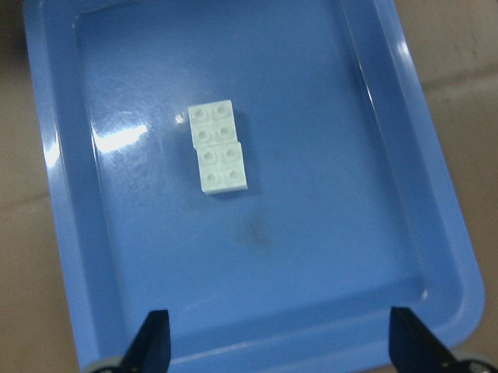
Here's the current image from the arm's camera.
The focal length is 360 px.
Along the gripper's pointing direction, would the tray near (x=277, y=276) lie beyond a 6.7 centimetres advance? Yes.
